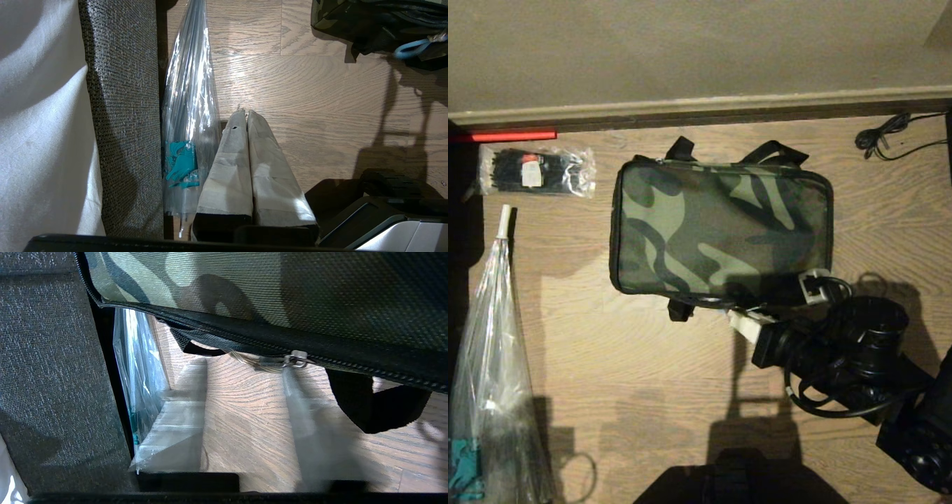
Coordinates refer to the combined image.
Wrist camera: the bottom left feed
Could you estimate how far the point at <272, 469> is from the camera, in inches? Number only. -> 14.2
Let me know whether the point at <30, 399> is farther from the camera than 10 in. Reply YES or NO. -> YES
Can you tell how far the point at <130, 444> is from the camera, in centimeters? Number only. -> 62.3
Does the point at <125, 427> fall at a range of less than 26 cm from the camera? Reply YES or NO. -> NO
